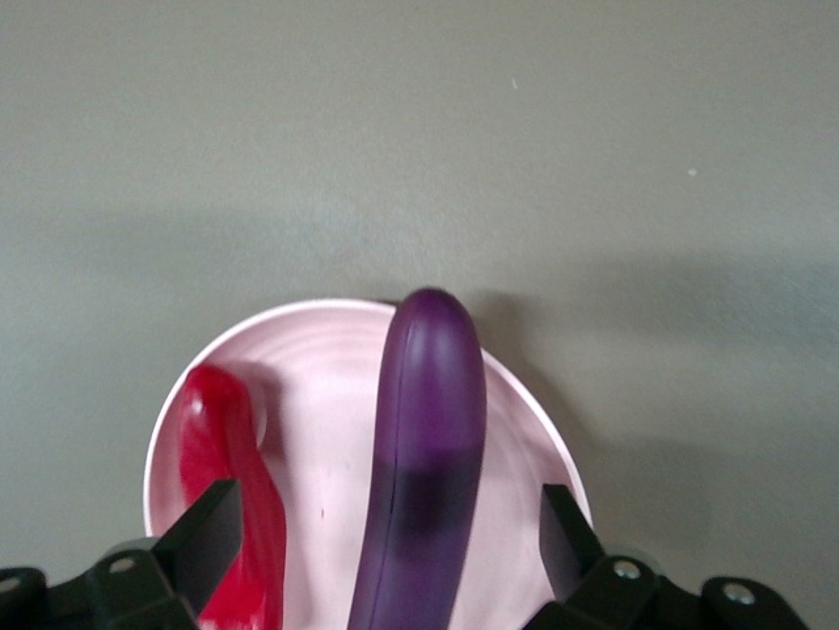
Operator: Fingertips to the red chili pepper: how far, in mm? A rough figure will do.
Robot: 84 mm.
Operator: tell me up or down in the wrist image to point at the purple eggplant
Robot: Up.
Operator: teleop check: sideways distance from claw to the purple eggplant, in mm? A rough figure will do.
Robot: Right by 10 mm.
